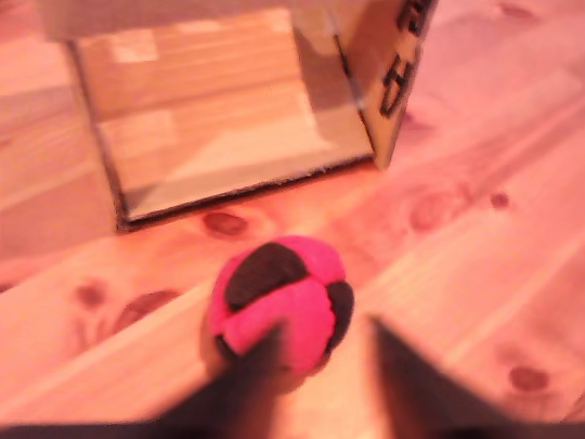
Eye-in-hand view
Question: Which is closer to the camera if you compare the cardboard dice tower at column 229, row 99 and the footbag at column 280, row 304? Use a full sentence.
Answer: Looking at the cardboard dice tower at column 229, row 99 and the footbag at column 280, row 304, the camera sits closer to the footbag.

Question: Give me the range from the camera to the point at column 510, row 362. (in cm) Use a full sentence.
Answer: The point at column 510, row 362 appears at a camera distance of 21.2 cm.

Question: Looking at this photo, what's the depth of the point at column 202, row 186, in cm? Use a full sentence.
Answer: The point at column 202, row 186 appears at a camera distance of 24.7 cm.

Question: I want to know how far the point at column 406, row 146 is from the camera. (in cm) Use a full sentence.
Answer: From the lens, the point at column 406, row 146 is about 29.7 cm away.

